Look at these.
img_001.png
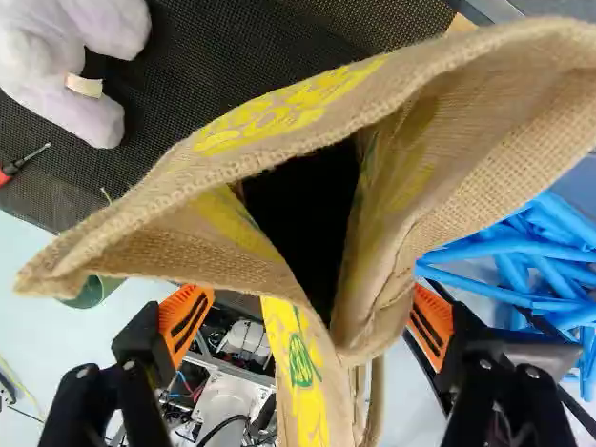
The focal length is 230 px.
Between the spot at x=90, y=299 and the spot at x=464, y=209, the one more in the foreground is the spot at x=464, y=209.
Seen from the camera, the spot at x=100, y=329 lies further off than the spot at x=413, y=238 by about 124 cm.
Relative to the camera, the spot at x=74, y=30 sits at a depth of 24 cm.
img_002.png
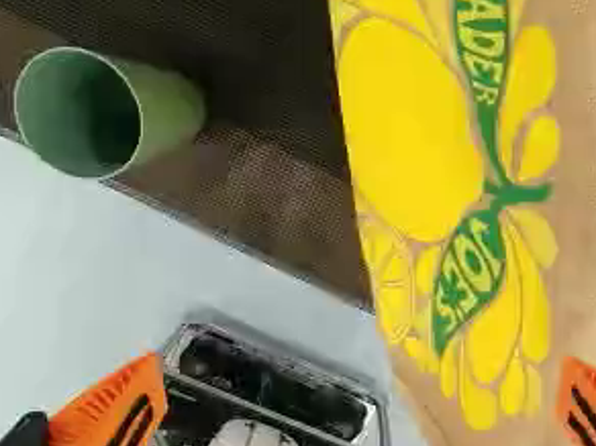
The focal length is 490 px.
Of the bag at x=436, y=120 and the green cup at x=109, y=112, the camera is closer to the bag.
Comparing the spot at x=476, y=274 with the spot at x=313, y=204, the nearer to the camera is the spot at x=476, y=274.
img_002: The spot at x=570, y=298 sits 24 cm from the camera.
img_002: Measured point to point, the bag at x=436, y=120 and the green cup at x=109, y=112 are 29 cm apart.
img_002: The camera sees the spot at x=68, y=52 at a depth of 35 cm.
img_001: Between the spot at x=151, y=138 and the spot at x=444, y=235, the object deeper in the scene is the spot at x=151, y=138.
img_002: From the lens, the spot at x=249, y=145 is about 51 cm away.
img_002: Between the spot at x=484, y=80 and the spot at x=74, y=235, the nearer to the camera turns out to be the spot at x=484, y=80.
